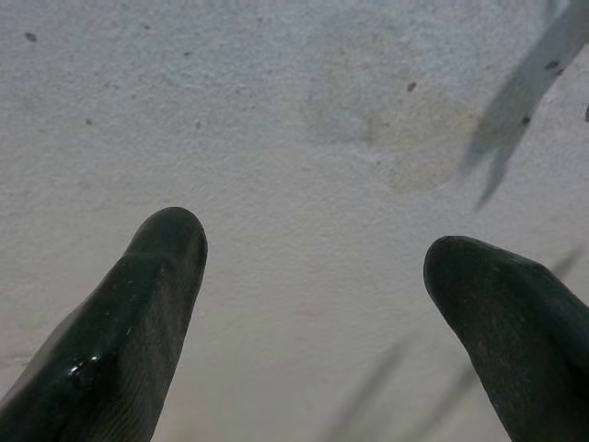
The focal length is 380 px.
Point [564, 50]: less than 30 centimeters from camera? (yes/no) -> yes
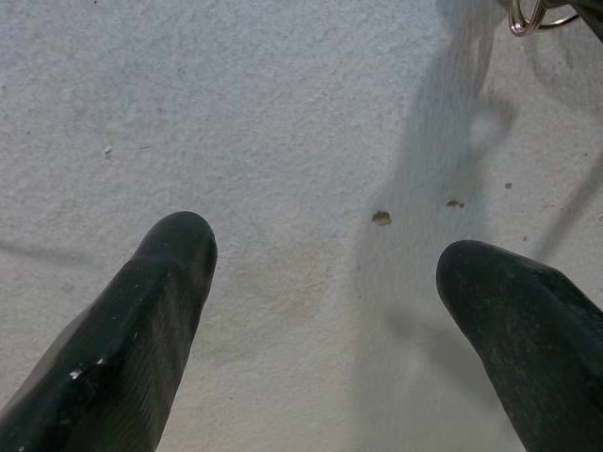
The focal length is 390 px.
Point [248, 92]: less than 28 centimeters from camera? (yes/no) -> yes
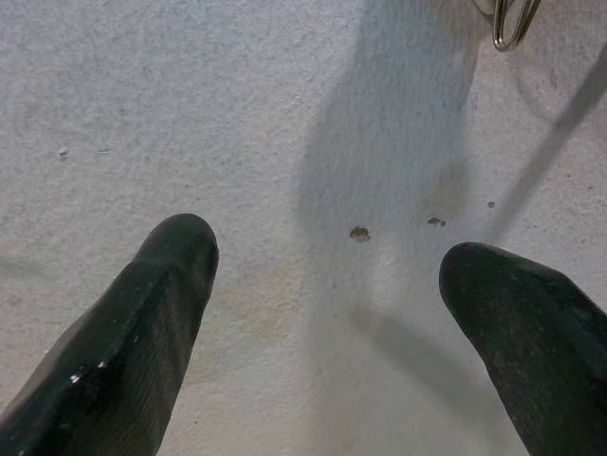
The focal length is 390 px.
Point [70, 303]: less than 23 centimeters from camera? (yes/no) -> yes
